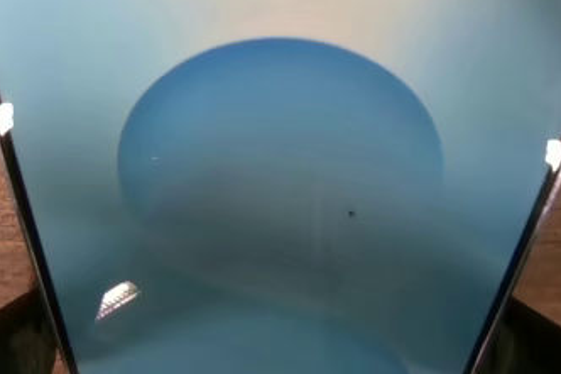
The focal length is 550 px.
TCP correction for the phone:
0 cm to the right, 6 cm up
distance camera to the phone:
6 cm
